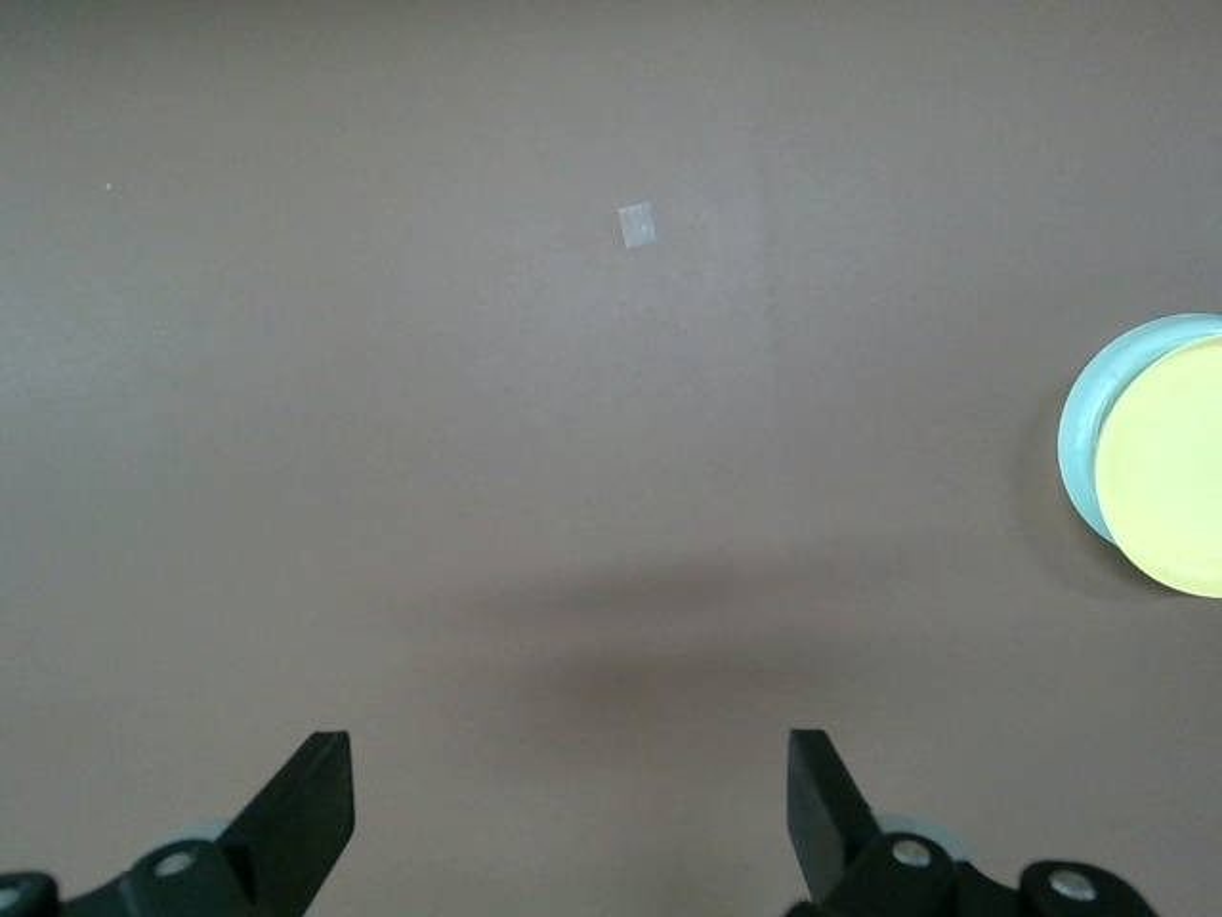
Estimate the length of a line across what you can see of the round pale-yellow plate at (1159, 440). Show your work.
Physical span ≈ 15.2 cm
Opposite edges: (1158, 362), (1158, 579)
Span in pixels = 579 - 362 = 217 px
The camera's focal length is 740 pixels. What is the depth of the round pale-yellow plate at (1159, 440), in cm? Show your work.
Distance = focal length · physical span / span in pixels = 740 · 15.2 / 217 = 51.8 cm
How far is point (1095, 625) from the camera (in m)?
0.553
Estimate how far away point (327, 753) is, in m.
0.138
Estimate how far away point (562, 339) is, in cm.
55.6
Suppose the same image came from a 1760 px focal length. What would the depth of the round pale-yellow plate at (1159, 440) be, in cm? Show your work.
Distance = focal length · physical span / span in pixels = 1760 · 15.2 / 217 = 123.3 cm
